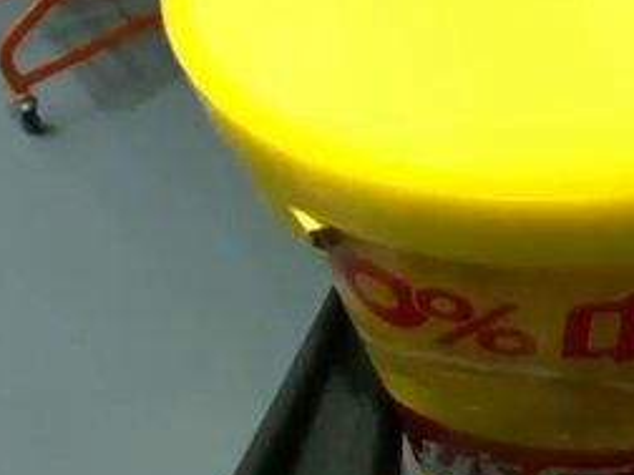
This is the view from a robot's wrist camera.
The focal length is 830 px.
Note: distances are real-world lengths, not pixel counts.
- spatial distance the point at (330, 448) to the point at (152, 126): 187.7 cm
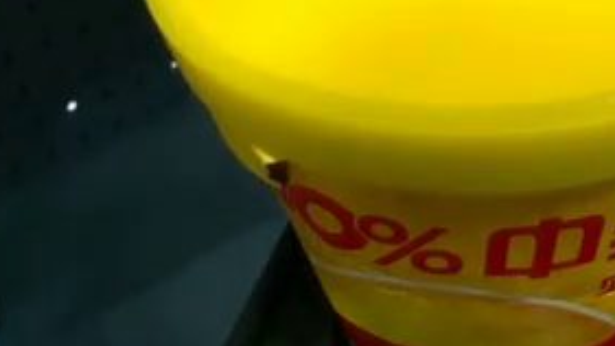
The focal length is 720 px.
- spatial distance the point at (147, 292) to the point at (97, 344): 3.9 cm
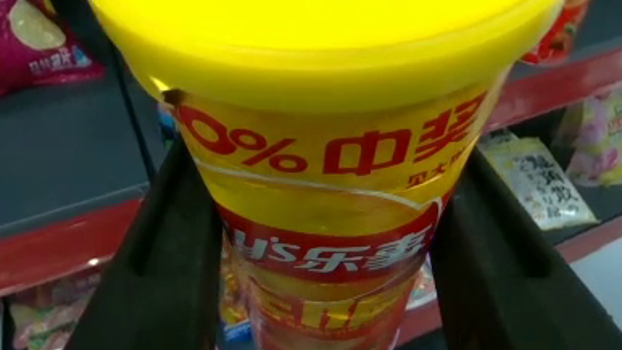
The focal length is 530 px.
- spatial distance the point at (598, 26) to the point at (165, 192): 57.2 cm
